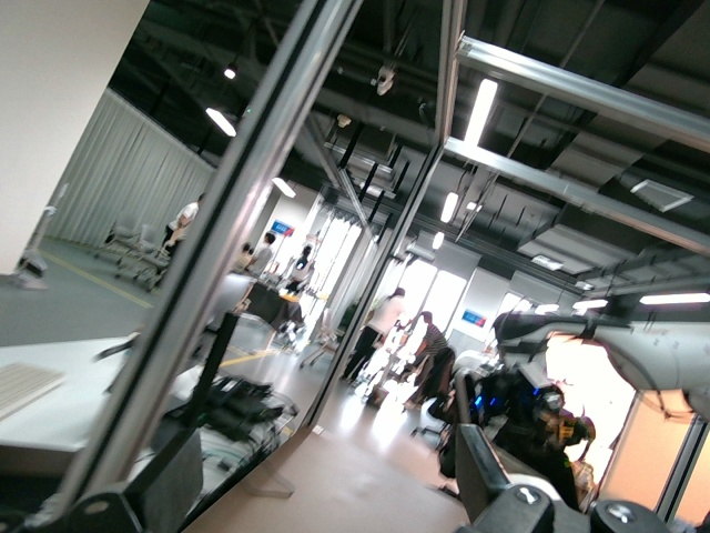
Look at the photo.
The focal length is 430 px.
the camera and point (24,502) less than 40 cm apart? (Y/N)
N

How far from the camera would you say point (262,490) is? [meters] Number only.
1.005

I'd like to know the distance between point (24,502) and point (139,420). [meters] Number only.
0.472

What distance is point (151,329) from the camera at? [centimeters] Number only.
40.9

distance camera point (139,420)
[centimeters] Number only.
40.8

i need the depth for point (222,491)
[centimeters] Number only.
95.0

